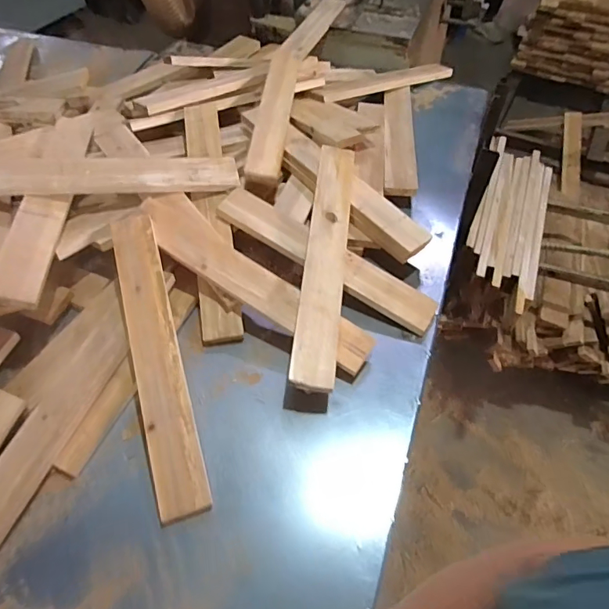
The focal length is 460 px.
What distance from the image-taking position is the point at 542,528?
1347 millimetres

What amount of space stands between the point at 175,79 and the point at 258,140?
44.8cm

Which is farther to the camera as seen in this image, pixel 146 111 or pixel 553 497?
pixel 553 497

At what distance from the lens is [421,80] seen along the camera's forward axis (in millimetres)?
1391

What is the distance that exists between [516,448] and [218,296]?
1182mm

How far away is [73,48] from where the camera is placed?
1.670m

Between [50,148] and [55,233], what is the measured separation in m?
0.241

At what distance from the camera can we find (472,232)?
1.209m

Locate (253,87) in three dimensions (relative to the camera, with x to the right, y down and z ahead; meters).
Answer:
(-0.125, -0.529, 1.119)

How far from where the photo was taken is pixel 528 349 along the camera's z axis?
4.441 feet

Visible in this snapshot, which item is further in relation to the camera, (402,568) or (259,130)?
(402,568)

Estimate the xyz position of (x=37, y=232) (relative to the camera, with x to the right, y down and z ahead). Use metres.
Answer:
(-0.453, -0.123, 0.781)

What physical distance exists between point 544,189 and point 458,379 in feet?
2.372

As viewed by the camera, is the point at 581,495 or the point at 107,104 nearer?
the point at 107,104

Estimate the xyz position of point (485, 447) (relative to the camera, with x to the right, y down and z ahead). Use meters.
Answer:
(0.580, 0.457, 1.490)

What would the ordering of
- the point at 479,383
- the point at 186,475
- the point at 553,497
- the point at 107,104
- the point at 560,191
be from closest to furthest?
1. the point at 186,475
2. the point at 107,104
3. the point at 553,497
4. the point at 479,383
5. the point at 560,191

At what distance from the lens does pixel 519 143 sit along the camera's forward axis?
246.1 cm

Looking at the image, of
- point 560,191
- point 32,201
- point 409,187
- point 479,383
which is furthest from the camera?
point 560,191

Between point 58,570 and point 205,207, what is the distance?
63.1 centimetres

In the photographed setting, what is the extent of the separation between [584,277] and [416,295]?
2.267ft

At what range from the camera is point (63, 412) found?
70.7cm

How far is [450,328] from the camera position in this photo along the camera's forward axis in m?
1.420

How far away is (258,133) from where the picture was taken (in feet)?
3.241
